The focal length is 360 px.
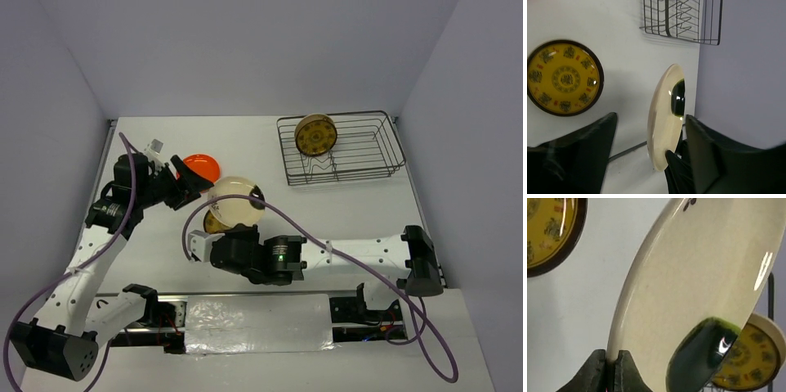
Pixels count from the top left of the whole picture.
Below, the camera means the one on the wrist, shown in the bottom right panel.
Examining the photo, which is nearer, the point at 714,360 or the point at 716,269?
the point at 716,269

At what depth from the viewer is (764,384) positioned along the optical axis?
618 millimetres

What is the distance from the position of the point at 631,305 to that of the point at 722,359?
0.11 m

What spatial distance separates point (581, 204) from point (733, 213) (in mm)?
224

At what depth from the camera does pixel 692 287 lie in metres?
0.19

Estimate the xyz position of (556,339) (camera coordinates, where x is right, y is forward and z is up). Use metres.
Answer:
(-0.112, 0.389, -0.050)

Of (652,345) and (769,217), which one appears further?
(769,217)

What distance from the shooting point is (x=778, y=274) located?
71.8 cm

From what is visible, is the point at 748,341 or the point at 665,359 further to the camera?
the point at 748,341

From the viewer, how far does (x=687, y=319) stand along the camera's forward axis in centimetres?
19.8

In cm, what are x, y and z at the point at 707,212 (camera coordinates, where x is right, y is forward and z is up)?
(2.3, 16.6, 3.7)

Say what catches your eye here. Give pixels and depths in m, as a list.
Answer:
- cream plate [709,250]: 0.187 m

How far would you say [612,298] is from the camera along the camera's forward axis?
17.89 inches

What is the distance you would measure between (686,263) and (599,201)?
10.59 inches

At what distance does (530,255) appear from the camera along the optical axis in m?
0.34

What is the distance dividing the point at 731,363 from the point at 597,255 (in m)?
0.34

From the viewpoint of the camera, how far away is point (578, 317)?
1.348 ft

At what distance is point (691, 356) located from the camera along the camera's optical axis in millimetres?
211
